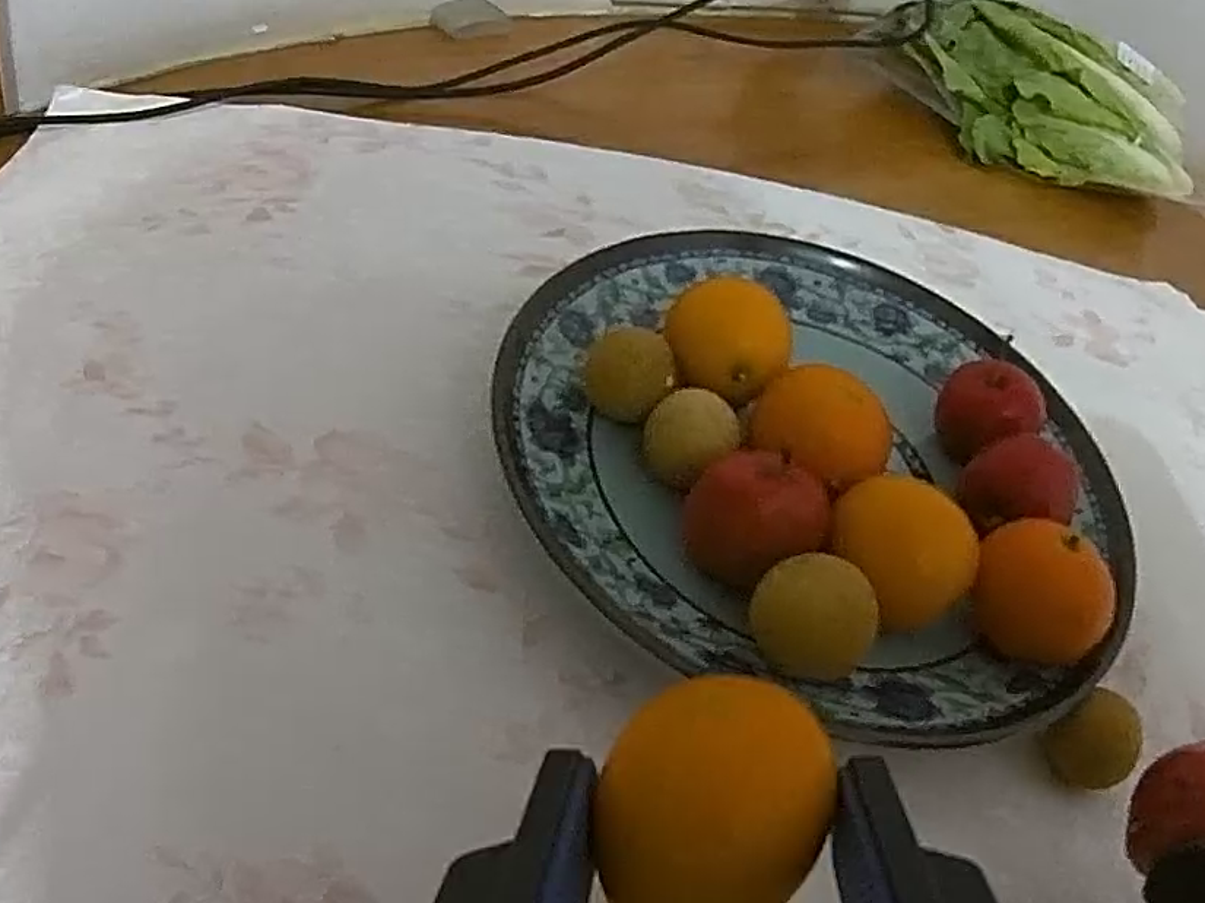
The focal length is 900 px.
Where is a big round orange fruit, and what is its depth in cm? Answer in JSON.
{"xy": [714, 786], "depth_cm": 10.6}
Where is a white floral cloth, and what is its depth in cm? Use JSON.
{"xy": [130, 629], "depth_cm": 15.8}
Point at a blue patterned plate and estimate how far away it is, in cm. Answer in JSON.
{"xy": [934, 687], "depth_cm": 19.5}
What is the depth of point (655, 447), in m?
0.206
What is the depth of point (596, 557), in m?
0.189
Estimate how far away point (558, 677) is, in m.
0.181
